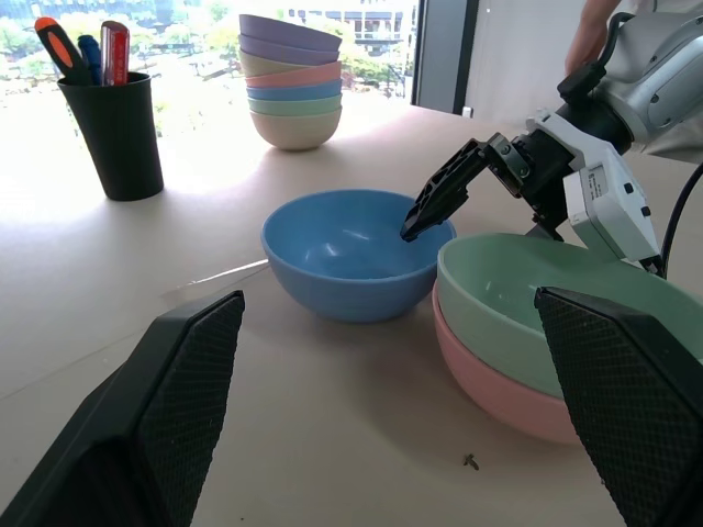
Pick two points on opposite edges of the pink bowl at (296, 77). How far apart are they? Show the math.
True span ≈ 11.9 cm
Edge pixels: (249, 86), (341, 70)
Span in pixels = √((341 - 249)² + (86 - 70)²) = 93 px
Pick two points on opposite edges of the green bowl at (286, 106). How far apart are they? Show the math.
True span ≈ 11.7 cm
Edge pixels: (251, 107), (340, 105)
Span in pixels = √((340 - 251)² + (107 - 105)²) = 89 px
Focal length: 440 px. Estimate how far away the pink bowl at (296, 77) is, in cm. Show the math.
Depth = focal length × true span / span in pixels = 440 × 11.9 / 93 = 56.3 cm
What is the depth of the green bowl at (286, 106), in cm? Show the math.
Depth = focal length × true span / span in pixels = 440 × 11.7 / 89 = 57.8 cm
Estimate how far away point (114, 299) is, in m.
0.319
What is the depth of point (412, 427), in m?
0.224
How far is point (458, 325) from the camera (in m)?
0.202
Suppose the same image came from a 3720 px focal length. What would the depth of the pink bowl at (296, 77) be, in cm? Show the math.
Depth = focal length × true span / span in pixels = 3720 × 11.9 / 93 = 476.0 cm
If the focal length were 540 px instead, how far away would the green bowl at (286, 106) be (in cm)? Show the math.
Depth = focal length × true span / span in pixels = 540 × 11.7 / 89 = 71.0 cm
